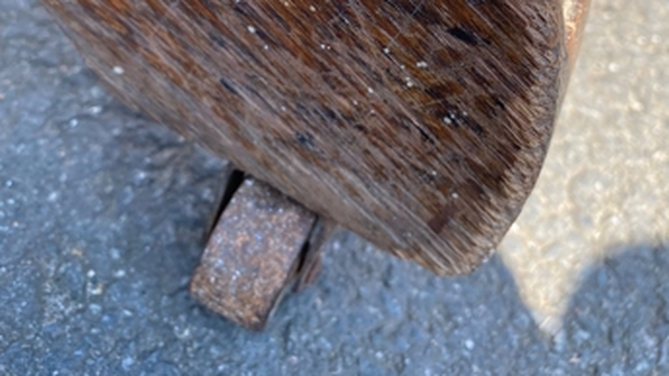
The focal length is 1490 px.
(1) Report the point-to-point distance between the rusted metal fitting at 256,252 and pixel 111,219. Give it in mm. Number only.
Solution: 57
(2) The rusted metal fitting — depth (mm)? Number only.
Solution: 359
(3) Estimate the real-world distance between pixel 152,150 and pixel 315,314. Give it in mm. Number only.
Solution: 66
(4) Tell me how far into the scene pixel 152,150 sits, measured from the camera. Give it in mm. Number only.
Solution: 415
(5) Estimate the distance between the camera and pixel 103,367. Give it in mm. Number only.
Solution: 371
(6) Check whether the distance from the camera to pixel 315,314 is below 810 mm. (yes/no)
Solution: Yes.
(7) Give me the range from the camera to pixel 111,219. Give it in mm. Number only.
Solution: 399
